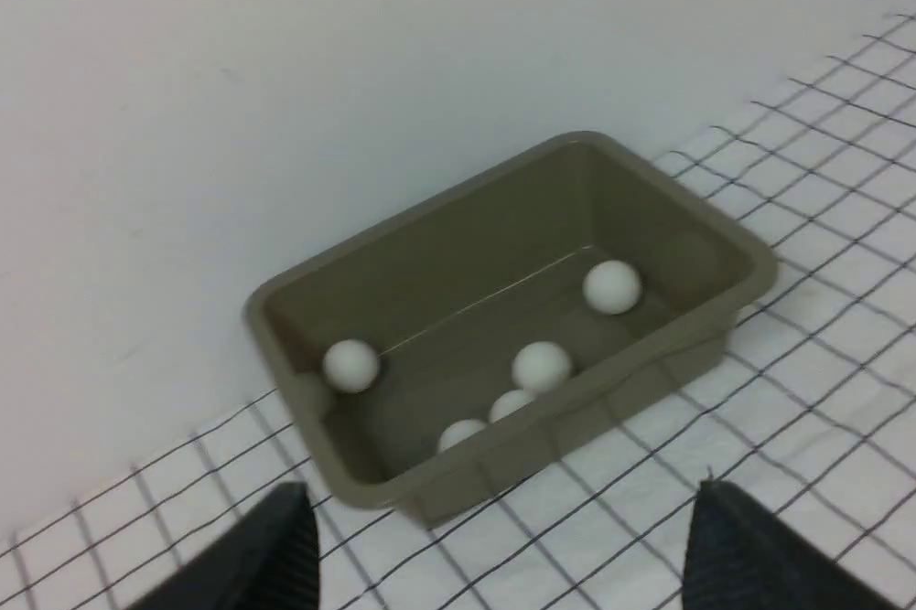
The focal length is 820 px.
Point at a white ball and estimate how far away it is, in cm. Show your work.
Location: (611, 287)
Opposite edges: (583, 287), (641, 287)
Size in the image = 641 - 583 = 58 px
True size: about 4.0 cm
Depth = focal length * true size / size in the image = 820 * 4.0 / 58 = 56.6 cm
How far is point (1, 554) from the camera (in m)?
0.55
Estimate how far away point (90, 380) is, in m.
0.56
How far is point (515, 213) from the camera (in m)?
0.59
